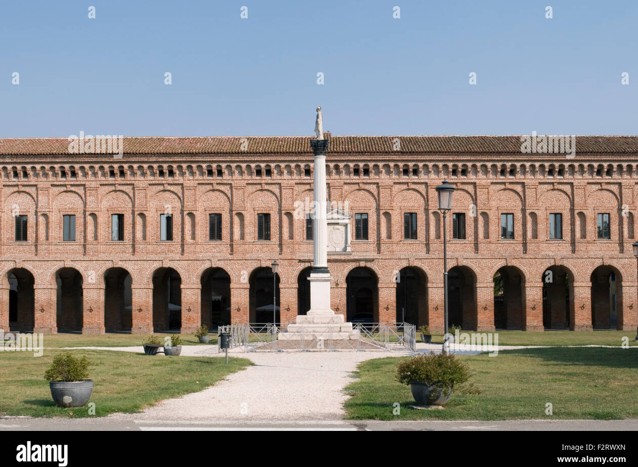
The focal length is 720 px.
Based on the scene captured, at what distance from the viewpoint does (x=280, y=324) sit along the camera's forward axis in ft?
119

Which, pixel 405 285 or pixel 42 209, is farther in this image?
pixel 405 285

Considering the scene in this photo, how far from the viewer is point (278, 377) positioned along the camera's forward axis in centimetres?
1932

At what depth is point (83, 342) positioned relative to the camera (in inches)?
1343

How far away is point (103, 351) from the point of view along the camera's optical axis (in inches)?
1057

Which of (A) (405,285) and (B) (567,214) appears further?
(A) (405,285)

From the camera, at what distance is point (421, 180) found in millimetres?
43146

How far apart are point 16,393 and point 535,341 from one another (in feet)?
81.3

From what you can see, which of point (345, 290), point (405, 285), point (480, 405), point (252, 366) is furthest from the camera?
point (405, 285)

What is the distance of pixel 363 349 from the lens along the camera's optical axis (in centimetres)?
2859

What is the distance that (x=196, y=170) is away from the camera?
43.1 metres

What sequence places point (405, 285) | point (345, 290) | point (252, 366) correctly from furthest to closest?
1. point (405, 285)
2. point (345, 290)
3. point (252, 366)

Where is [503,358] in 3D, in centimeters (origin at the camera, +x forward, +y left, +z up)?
(2427, -626, -423)

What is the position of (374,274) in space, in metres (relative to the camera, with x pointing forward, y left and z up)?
(43.39, -3.34, -2.46)

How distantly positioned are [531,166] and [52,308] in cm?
2990

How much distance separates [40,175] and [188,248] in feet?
32.7

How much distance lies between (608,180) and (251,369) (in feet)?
97.9

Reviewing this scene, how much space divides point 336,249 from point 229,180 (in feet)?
25.2

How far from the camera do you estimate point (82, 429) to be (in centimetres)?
1123

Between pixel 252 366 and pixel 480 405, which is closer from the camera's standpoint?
pixel 480 405

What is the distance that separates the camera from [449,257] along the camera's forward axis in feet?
140

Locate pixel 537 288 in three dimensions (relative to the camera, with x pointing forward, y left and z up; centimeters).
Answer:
(4252, -1298, -329)

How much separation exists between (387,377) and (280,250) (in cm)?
2437
